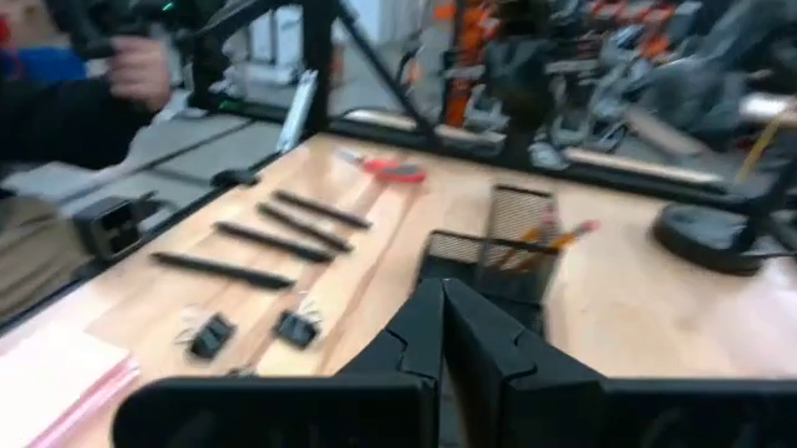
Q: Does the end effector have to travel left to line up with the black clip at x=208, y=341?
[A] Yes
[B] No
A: [A]
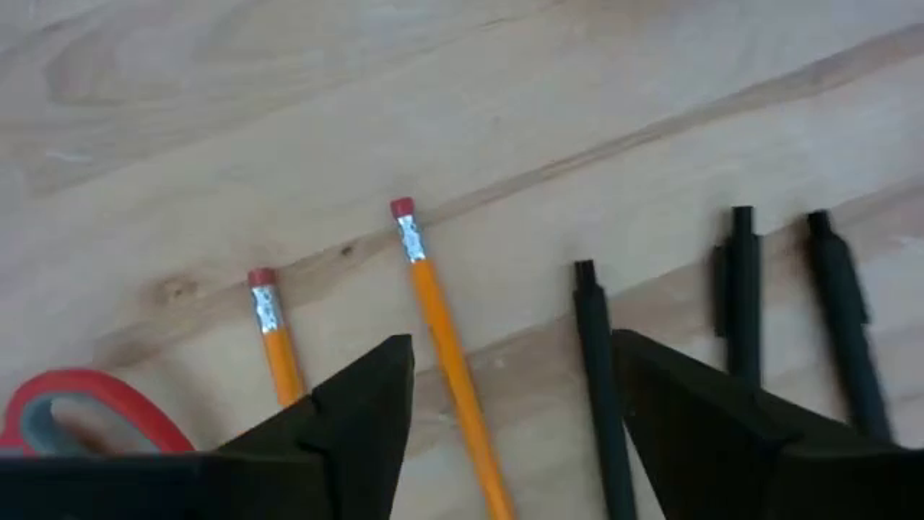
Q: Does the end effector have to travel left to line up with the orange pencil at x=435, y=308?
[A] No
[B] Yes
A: [B]
